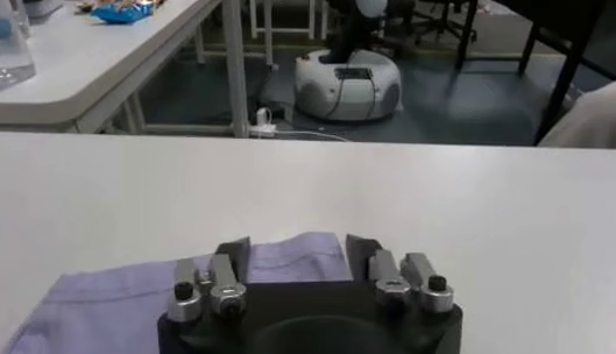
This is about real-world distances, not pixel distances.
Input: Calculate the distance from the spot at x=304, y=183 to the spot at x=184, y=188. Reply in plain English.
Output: 8.5 centimetres
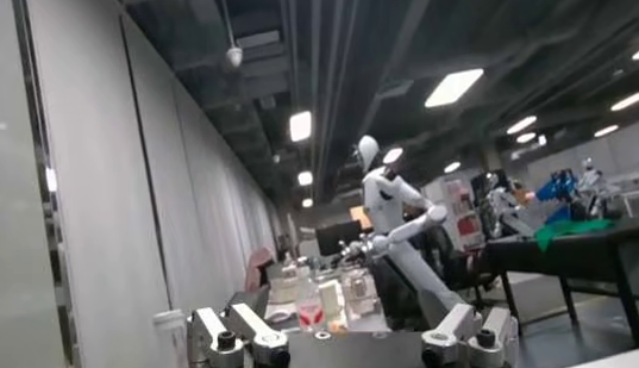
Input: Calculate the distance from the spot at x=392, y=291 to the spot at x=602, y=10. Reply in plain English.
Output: 582.3 centimetres
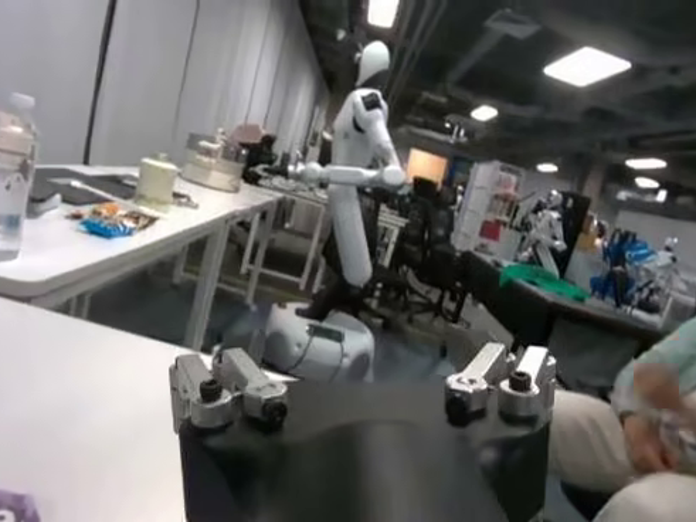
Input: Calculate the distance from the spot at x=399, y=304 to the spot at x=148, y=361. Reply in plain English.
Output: 362.8 centimetres
